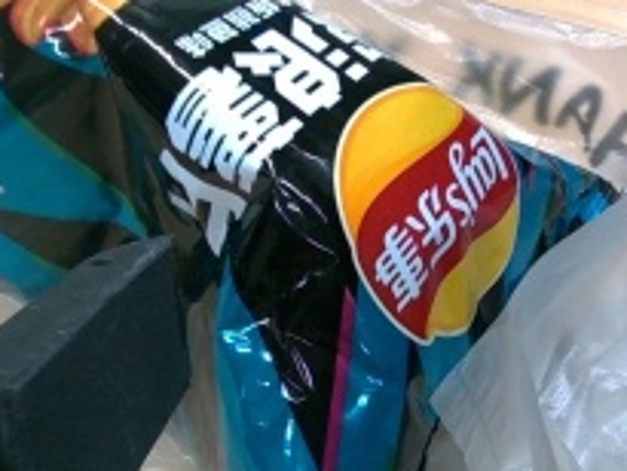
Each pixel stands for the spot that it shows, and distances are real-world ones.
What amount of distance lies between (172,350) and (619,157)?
0.688 ft

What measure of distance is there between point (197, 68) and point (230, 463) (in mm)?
77

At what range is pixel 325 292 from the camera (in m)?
0.128

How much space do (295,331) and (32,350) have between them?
6.3 centimetres

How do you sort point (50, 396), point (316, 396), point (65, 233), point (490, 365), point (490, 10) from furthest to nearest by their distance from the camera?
point (490, 10) > point (65, 233) > point (490, 365) > point (316, 396) > point (50, 396)

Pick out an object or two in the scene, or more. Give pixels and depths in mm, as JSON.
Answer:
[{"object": "chip bag", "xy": [282, 233], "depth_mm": 129}]

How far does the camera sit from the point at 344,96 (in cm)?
14.0

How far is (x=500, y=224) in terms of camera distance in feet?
0.505

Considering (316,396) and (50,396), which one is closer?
(50,396)

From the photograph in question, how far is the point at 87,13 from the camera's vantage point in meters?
0.145

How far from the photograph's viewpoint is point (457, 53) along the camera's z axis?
0.256 meters

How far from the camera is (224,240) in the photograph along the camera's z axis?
13.7 cm

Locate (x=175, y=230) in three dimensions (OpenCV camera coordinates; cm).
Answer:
(-2.9, -0.1, 14.9)

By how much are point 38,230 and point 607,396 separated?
0.516ft

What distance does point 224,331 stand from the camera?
0.132 metres

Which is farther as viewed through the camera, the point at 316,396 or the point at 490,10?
the point at 490,10

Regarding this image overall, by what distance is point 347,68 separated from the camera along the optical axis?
14.4cm

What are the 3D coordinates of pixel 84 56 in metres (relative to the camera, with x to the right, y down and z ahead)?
(-0.047, -0.038, 0.149)
